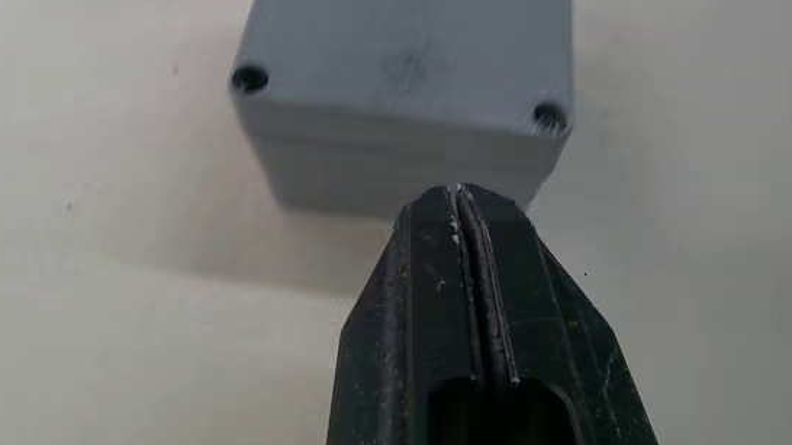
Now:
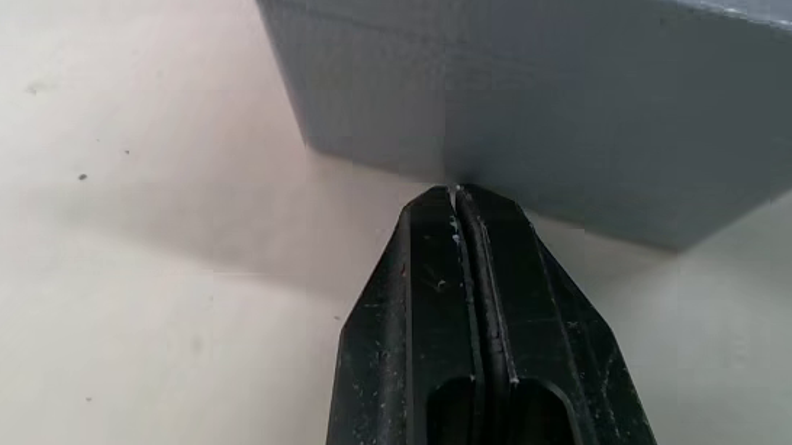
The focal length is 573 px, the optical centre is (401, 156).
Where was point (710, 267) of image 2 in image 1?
hidden
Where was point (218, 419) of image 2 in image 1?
[183, 344]
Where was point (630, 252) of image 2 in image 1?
hidden
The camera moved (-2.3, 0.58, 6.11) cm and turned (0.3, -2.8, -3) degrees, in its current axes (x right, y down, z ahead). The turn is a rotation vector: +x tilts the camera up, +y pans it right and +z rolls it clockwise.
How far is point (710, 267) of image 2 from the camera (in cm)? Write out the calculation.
Same point in image 1: hidden, so can't triangulate
Depth ≈ 9.8 cm
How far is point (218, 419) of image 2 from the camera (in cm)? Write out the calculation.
Same point in image 1: (183, 344)
Lens distortion: small
Corrected for the turn = (183, 344) rotated by (-0.3, 2.8, 3) degrees = (205, 333)
Disparity in y = 333 − 419 = -86 px
Pixels from centre = 333 − 156 = 177 px
Depth = (focal length × move down − pixels from centre × move ahead) ÷ disparity = (573 × 0.58 − 177 × 6.11) ÷ (-86) = (332.34 − 1081.47) ÷ (-86) = -749.13 ÷ (-86) = 8.7 cm
